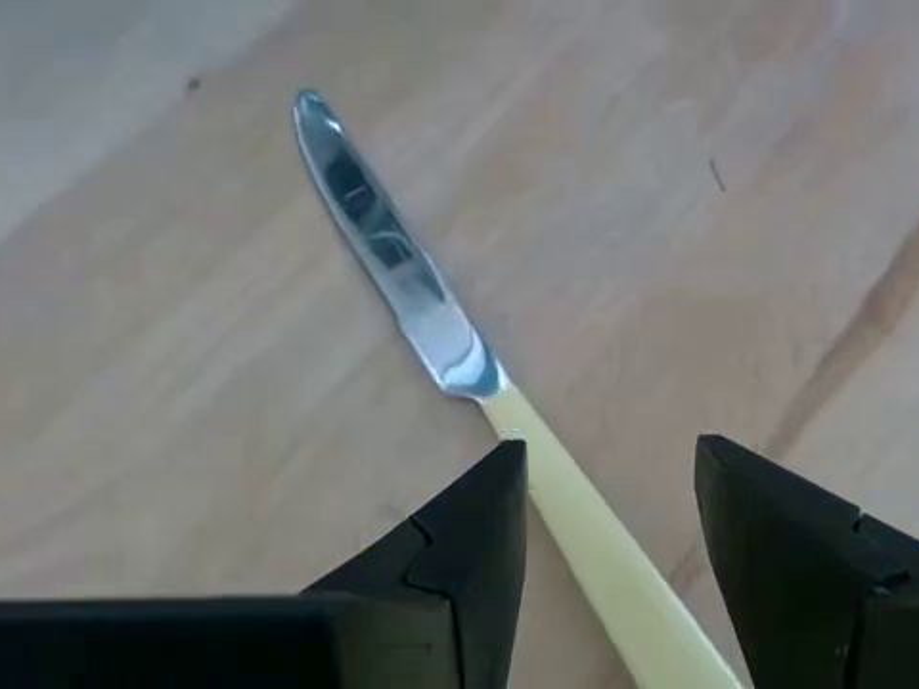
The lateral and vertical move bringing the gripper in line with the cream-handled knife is 1.8cm right and 6.2cm down.
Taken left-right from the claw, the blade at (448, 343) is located 3.7cm left.
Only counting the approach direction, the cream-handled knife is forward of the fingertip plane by 1.6cm.
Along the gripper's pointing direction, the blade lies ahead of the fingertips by 5.8cm.
